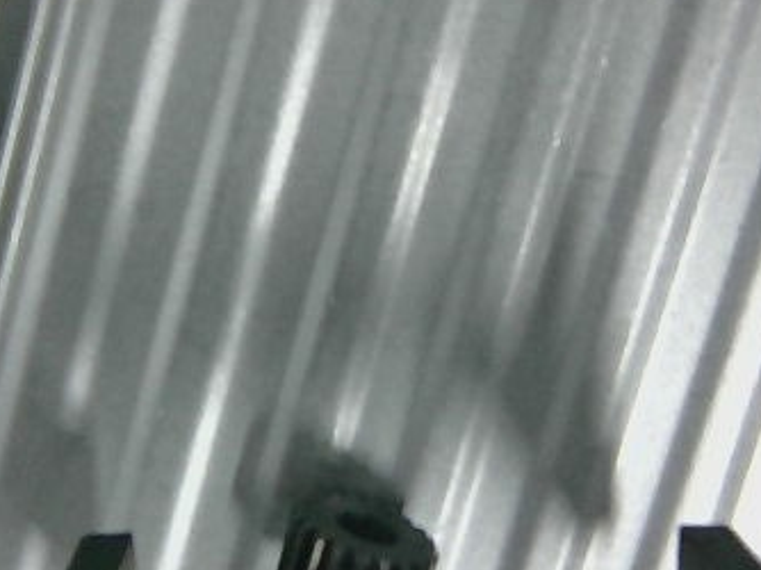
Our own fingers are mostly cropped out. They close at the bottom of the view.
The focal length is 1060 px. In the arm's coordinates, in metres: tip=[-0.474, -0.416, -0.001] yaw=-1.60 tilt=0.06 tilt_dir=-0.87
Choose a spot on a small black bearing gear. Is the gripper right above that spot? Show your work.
Small black bearing gear: at (356, 564)
Spot straight below the gripper: (401, 568)
Offset right in the image ≈ -0.008 m
Offset up in the image ≈ 0.008 m
Image right, in the arm's axes = (cos(yaw), sin(yaw)) = (cos(-1.60), sin(-1.60)) = (-0.029, -1.000)
Image up, in the arm's axes = (-sin(yaw), cos(yaw)) = (1.000, -0.029)
Move = offset right × image right + offset up × image up = -0.008 × (-0.029, -1.000) + 0.008 × (1.000, -0.029) = (0.008, 0.008) m
Target = tip + move = (-0.474, -0.416) + (0.008, 0.008) = (-0.466, -0.408) m
Length of the move = √(0.008² + 0.008²) = 0.011 m
Lined up (within 0.02 m)? 0.011 < 0.02, so yes
